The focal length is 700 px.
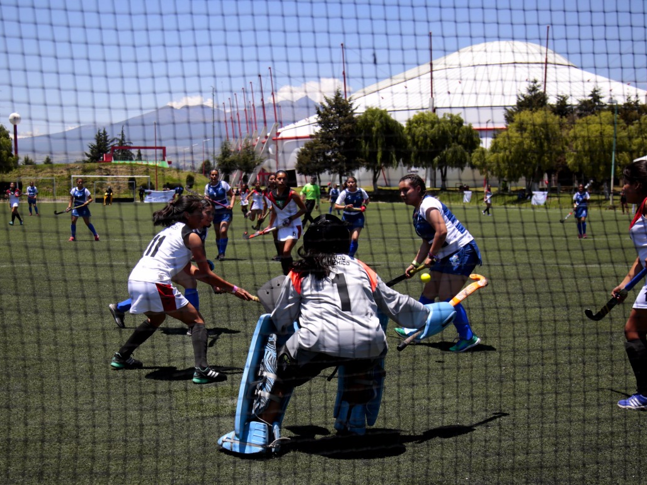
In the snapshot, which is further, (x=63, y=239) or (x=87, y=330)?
(x=63, y=239)

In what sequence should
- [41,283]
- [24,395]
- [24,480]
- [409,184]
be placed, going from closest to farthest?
[24,480]
[24,395]
[409,184]
[41,283]

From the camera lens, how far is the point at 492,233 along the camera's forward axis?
21530mm

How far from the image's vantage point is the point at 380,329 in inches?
160

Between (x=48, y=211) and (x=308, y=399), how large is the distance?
32682mm

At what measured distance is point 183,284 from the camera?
667 cm

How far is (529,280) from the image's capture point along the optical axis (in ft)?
37.0

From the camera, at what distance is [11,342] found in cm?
684

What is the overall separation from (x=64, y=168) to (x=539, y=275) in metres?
7.63

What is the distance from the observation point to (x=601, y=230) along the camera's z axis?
22.7 metres

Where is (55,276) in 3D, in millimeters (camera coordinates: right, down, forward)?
(-4380, 562, 11647)

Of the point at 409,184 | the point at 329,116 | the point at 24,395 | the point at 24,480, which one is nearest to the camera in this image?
the point at 24,480

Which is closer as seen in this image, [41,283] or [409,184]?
[409,184]

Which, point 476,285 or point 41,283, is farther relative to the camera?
point 41,283

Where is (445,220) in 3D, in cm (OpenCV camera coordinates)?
(117, -21, 668)

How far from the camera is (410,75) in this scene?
8.50 metres

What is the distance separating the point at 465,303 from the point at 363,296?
5.12 meters

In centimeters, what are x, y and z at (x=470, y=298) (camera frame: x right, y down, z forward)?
(196, 75, 934)

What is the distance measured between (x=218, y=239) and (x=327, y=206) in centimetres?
2501

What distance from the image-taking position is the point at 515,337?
23.5ft

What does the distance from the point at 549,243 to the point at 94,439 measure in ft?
52.5

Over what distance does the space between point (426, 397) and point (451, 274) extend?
5.54ft

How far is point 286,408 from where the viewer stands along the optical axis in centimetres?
466
